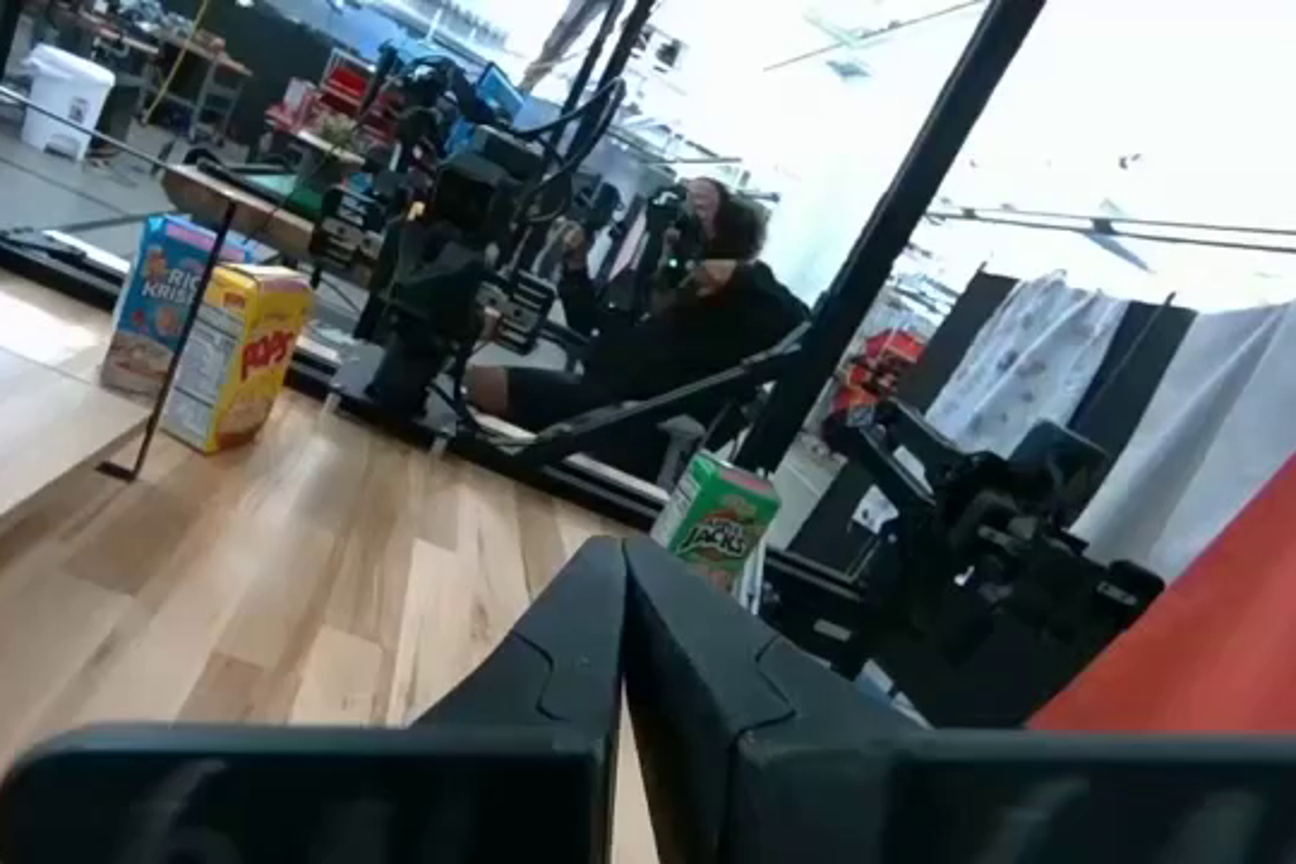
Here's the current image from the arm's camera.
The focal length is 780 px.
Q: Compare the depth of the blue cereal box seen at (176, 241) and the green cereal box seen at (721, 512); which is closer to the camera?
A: the blue cereal box
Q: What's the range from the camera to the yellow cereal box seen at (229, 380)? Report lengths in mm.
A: 531 mm
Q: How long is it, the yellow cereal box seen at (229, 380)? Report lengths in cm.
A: 13.5 cm
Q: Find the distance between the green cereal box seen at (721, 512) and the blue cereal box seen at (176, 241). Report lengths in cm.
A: 47.3 cm
